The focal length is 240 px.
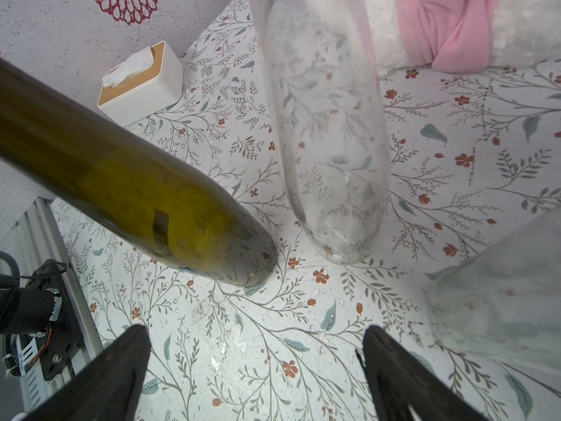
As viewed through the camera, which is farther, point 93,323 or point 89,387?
point 93,323

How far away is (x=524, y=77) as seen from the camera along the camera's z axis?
0.308m

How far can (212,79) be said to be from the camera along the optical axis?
49.1 centimetres

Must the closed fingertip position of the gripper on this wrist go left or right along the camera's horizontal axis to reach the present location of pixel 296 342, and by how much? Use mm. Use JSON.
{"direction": "right", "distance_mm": 25}

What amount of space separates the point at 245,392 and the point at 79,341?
10.89 inches

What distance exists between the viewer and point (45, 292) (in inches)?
13.77

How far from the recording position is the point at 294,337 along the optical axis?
0.266 meters

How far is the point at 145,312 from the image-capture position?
1.071ft

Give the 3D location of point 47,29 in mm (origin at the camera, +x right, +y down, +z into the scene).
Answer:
(-465, -336, 412)

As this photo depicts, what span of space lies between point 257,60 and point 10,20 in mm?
459

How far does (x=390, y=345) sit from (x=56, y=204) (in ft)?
2.261

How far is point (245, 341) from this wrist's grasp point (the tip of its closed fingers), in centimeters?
20.7

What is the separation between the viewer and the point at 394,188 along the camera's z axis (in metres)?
0.299

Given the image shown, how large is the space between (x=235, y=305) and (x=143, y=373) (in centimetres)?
21.2

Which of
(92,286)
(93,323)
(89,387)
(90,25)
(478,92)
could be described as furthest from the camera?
(90,25)

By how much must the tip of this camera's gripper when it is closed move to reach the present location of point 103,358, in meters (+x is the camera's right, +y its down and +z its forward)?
(-0.046, -0.005, -0.026)

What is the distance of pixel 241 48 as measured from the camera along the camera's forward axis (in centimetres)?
50.3

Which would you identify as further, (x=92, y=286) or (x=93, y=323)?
(x=92, y=286)

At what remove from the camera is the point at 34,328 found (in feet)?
1.087

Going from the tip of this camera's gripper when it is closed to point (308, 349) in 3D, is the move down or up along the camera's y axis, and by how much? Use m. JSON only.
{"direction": "down", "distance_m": 0.089}

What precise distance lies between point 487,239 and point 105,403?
0.318m

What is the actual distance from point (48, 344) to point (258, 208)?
1.281 ft

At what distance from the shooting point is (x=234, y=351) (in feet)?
0.906

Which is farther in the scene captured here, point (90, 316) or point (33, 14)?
point (33, 14)

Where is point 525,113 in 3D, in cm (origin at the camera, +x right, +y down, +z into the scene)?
(26.9, -10.1, 29.2)

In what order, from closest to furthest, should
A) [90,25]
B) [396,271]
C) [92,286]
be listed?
[396,271] < [92,286] < [90,25]

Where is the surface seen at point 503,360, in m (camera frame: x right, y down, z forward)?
(0.182, 0.116, 0.219)
